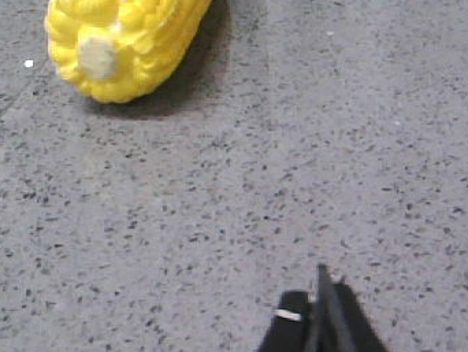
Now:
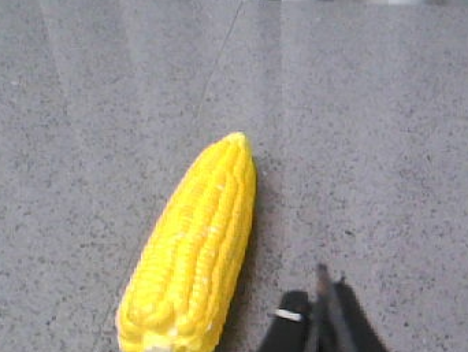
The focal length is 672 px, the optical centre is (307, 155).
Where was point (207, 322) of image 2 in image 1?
[159, 17]
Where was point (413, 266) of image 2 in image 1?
[415, 27]
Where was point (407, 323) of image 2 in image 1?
[408, 69]
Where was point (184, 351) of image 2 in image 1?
[131, 55]
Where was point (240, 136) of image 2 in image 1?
out of view
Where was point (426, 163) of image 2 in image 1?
out of view
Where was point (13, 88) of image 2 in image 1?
out of view
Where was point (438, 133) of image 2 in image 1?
out of view
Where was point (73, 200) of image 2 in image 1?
out of view
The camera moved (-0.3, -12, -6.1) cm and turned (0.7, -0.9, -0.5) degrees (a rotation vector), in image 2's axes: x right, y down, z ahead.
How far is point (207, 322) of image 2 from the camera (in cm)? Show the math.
Match in image 1: (159, 17)
Lens distortion: small
Without the rotation = (159, 17) rotated by (-0.7, 0.9, 0.5) degrees = (172, 25)
Shift in y = 25 - 322 = -297 px
Pixels from centre = 25 - 155 = -130 px
Depth = (focal length * move down - pixels from centre * move ahead) / shift = (672 * (-12) - (-130) * (-6.1)) / (-297) = (-8064 - 793) / (-297) = -8857 / (-297) = 29.8 cm
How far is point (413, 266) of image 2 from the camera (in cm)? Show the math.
Match in image 1: (415, 27)
Lens distortion: small
Without the rotation = (415, 27) rotated by (-0.7, 0.9, 0.5) degrees = (427, 36)
Shift in y = 36 - 266 = -230 px
Pixels from centre = 36 - 155 = -119 px
Depth = (focal length * move down - pixels from centre * move ahead) / shift = (672 * (-12) - (-119) * (-6.1)) / (-230) = (-8064 - 725.9) / (-230) = -8789.9 / (-230) = 38.2 cm
